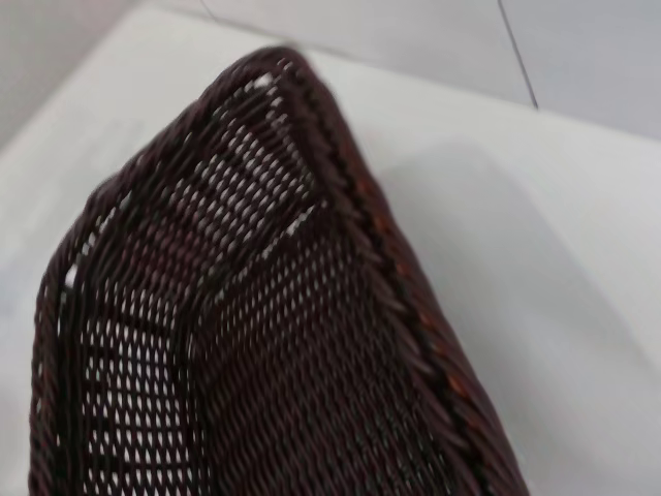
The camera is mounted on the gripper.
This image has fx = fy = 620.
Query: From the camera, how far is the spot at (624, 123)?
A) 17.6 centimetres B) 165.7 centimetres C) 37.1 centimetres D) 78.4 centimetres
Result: C) 37.1 centimetres
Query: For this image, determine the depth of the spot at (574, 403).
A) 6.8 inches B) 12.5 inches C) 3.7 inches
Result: B) 12.5 inches
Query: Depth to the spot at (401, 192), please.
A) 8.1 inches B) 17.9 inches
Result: B) 17.9 inches
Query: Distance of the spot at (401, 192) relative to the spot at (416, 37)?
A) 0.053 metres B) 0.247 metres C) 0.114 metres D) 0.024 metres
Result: C) 0.114 metres
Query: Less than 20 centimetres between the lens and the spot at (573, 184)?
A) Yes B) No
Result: B) No
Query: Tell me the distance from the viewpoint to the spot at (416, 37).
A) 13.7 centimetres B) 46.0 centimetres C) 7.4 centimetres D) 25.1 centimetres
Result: B) 46.0 centimetres
